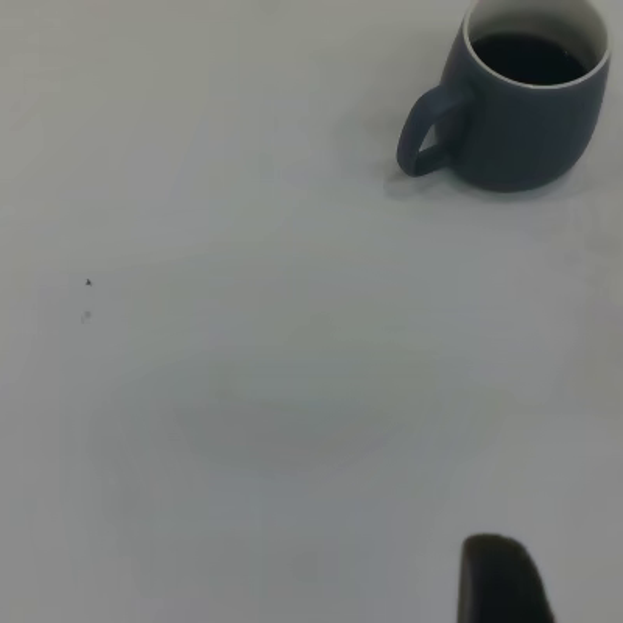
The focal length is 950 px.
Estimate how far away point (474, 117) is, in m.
0.526
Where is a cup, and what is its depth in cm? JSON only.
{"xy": [519, 94], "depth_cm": 49.7}
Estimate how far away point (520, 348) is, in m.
0.528
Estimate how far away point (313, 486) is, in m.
0.494
